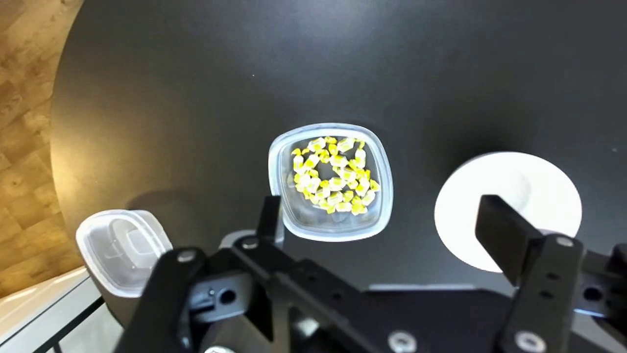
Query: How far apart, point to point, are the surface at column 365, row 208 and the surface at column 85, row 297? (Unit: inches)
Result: 47.9 in
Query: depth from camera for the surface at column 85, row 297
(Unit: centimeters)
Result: 128.0 cm
